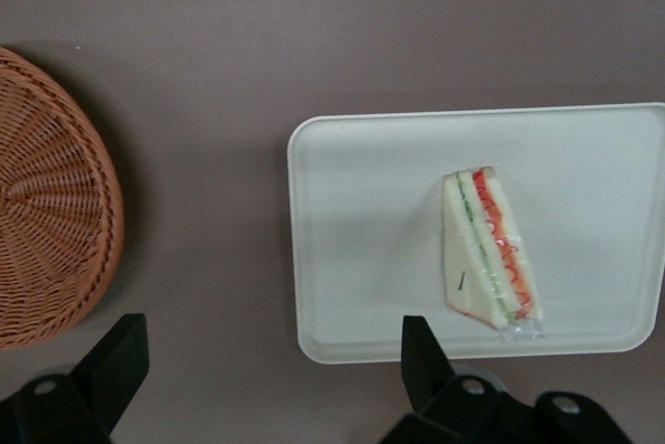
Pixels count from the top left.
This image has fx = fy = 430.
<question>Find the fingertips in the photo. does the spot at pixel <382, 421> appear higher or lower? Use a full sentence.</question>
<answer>In the photo, the spot at pixel <382, 421> appears lower than the fingertips.</answer>
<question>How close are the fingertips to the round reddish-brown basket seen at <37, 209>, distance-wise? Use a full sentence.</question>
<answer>From the end effector fingertips to the round reddish-brown basket seen at <37, 209> it is 14 in.</answer>
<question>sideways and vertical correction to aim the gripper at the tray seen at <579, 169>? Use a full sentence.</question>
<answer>In the plane perpendicular to the gripper's axis, the tool must move to align with the tray seen at <579, 169> by 11 in to the right and 1 in up.</answer>
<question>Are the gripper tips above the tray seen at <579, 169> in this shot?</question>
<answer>No.</answer>
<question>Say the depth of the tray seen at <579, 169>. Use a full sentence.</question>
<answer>Measured from the camera, the tray seen at <579, 169> is 17 in away.</answer>
